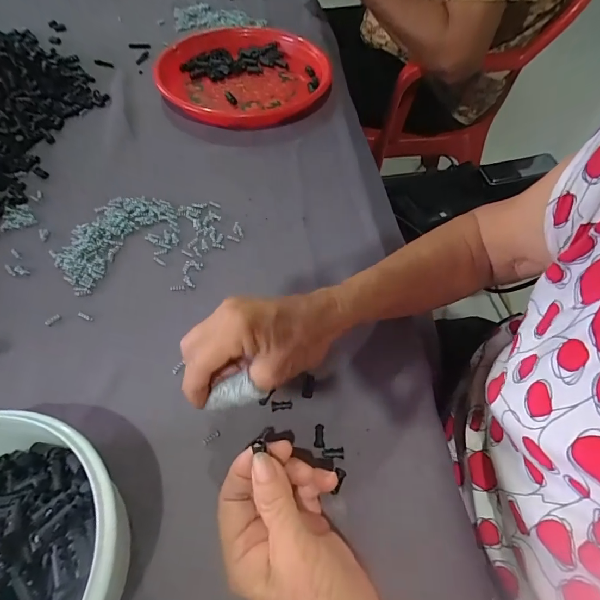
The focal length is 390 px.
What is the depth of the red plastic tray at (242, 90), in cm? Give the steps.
Endpoints: (153, 78), (332, 78)
Physical size ≈ 26.8 cm
Size in pixels = 332 − 153 = 179 px
Depth = focal length × physical size / size in pixels = 390 × 26.8 / 179 = 58.4 cm
